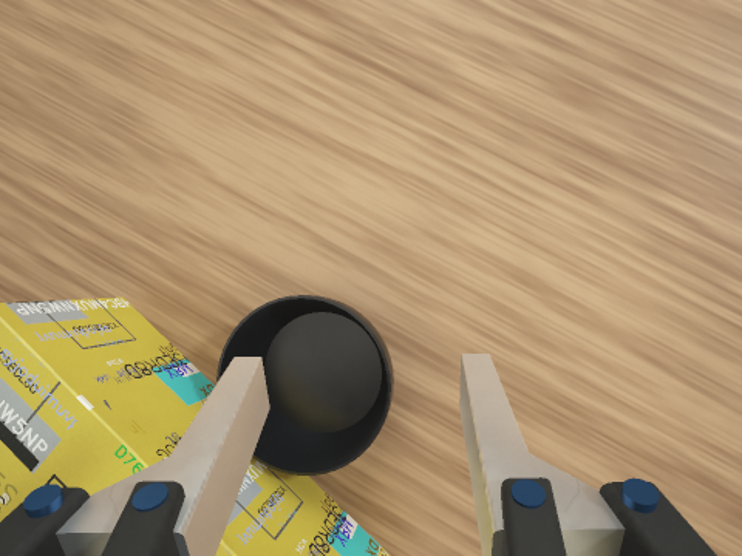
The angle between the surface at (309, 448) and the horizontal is 71 deg.
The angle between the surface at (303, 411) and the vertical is 90 deg.
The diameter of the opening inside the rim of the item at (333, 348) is 8.2 centimetres.
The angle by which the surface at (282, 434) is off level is 67 deg.
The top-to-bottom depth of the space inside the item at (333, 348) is 3.5 centimetres.
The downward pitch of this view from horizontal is 79 deg.
